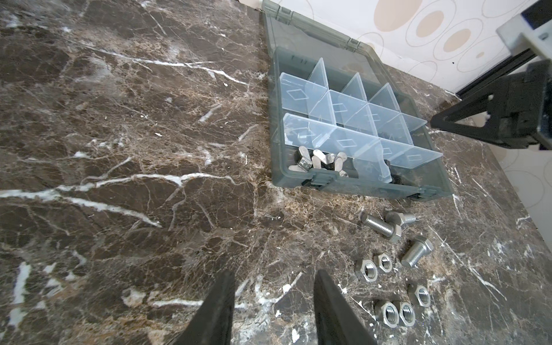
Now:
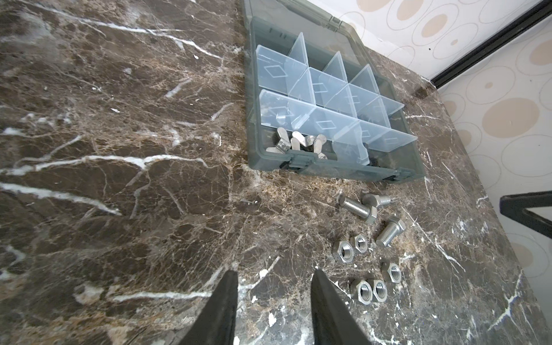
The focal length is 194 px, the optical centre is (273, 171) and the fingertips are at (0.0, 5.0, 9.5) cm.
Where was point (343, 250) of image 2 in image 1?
[366, 269]
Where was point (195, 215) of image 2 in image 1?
[223, 229]
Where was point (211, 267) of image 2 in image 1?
[238, 279]
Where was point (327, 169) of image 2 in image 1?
[348, 186]
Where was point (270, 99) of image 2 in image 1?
[293, 121]
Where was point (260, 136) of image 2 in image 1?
[284, 156]
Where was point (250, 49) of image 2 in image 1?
[274, 76]
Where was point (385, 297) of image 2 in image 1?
[413, 322]
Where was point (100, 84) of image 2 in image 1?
[147, 113]
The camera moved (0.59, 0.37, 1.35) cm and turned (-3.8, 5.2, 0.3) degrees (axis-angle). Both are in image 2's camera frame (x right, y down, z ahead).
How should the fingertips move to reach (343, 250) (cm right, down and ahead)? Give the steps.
Same point in image 1: (366, 269)
Lens distortion: small
Corrected for the turn = (366, 269) rotated by (3.8, -5.2, -0.3) degrees = (343, 250)
Parallax in x = 343 - 343 = 0 px, too small to triangulate
Depth ~ 25.3 cm
Right of the camera ~ 9.1 cm
Down from the camera ~ 9.7 cm
Offset = (right, down, depth) - fingertips = (9.1, 9.7, 25.3) - (0.0, 5.0, 9.5) = (9.1, 4.7, 15.8) cm
Between the fingers? no
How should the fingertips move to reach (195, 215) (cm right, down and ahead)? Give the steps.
Same point in image 1: (223, 229)
Lens distortion: small, but non-square pixels can throw off triangulation
Depth ~ 19.0 cm
Right of the camera ~ -7.7 cm
Down from the camera ~ 4.0 cm
Offset = (right, down, depth) - fingertips = (-7.7, 4.0, 19.0) - (0.0, 5.0, 9.5) = (-7.7, -1.0, 9.5) cm
Between the fingers? no
